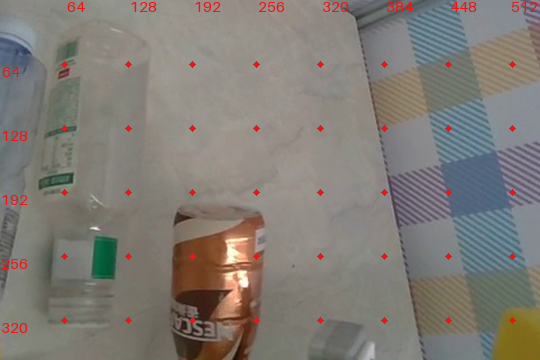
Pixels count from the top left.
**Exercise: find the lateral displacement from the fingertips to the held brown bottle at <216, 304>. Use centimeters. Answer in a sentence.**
The side-to-side move that centers the gripper on the held brown bottle at <216, 304> is 1.4 centimetres to the left.

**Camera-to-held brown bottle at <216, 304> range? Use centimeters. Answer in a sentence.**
In this image, the depth of the held brown bottle at <216, 304> is roughly 29.2 centimetres.

